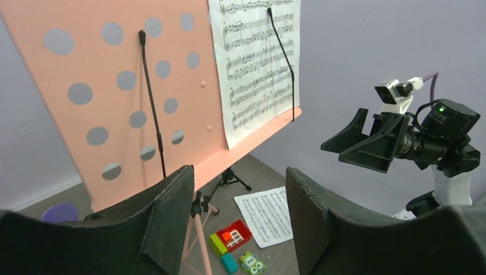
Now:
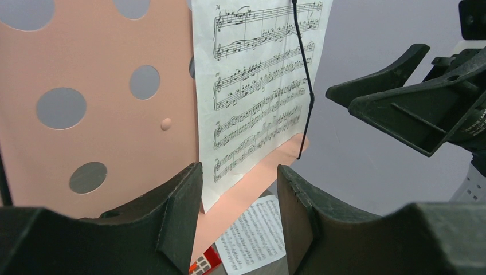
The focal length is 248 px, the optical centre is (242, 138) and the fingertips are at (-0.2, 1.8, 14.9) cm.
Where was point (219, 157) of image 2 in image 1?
[235, 112]
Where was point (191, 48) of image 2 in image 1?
[212, 44]
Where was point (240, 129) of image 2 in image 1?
[246, 95]
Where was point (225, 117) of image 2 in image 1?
[235, 85]
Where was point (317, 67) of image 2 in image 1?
[298, 57]
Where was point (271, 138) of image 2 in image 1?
[272, 107]
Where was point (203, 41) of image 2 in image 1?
[218, 40]
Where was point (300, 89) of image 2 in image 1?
[288, 73]
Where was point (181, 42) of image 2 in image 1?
[207, 41]
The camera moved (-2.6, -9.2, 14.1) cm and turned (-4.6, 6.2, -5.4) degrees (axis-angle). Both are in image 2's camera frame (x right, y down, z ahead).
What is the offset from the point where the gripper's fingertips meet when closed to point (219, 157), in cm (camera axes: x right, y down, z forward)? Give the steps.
In image 1: (235, 112)
Lens distortion: small
Without the rotation = (235, 112) rotated by (4.6, -6.2, 5.4) degrees = (211, 90)
Shift in y = 90 − 157 = -67 px
Pixels from centre = 90 − 138 = -48 px
Depth = (focal length × move down − pixels from centre × move ahead) / shift = (248 × (-9.2) − (-48) × 14.1) / (-67) = (-2281.6 − (-676.8)) / (-67) = -1604.8 / (-67) = 24.0 cm
Right of the camera = (x − centre x) × depth / focal length = (219 − 242) × 24.0 / 248 = -2.2 cm
Down from the camera = (y − centre y) × depth / focal length = (157 − 138) × 24.0 / 248 = 1.8 cm
From the fingertips = (right, down, depth) − fingertips = (-2.2, 1.8, 24.0) − (-0.2, 1.8, 14.9) = (-2.0, 0.0, 9.1) cm
Between the fingers? no
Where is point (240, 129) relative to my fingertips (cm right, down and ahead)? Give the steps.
In image 1: (246, 95)
Lens distortion: small
Without the rotation = (246, 95) rotated by (4.6, -6.2, 5.4) degrees = (224, 73)
Shift in y = 73 − 129 = -56 px
Pixels from centre = 73 − 138 = -65 px
Depth = (focal length × move down − pixels from centre × move ahead) / shift = (248 × (-9.2) − (-65) × 14.1) / (-56) = (-2281.6 − (-916.5)) / (-56) = -1365.1 / (-56) = 24.4 cm
Right of the camera = (x − centre x) × depth / focal length = (240 − 242) × 24.4 / 248 = -0.2 cm
Down from the camera = (y − centre y) × depth / focal length = (129 − 138) × 24.4 / 248 = -0.9 cm
From the fingertips = (right, down, depth) − fingertips = (-0.2, -0.9, 24.4) − (-0.2, 1.8, 14.9) = (0.0, -2.7, 9.5) cm
Between the fingers? no
